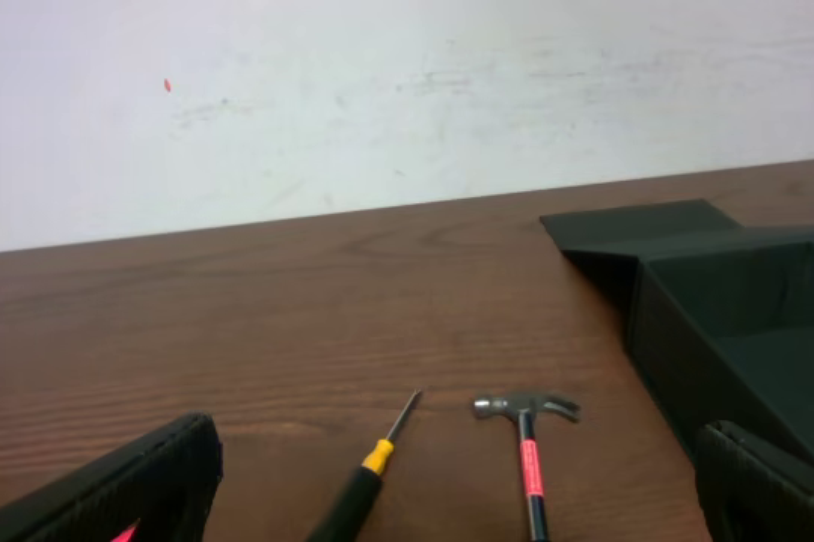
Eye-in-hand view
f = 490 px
end effector to the screwdriver axial	103 millimetres
Wrist image vertical direction from the gripper axis for the screwdriver	down
sideways alignment to the screwdriver	59 millimetres to the left
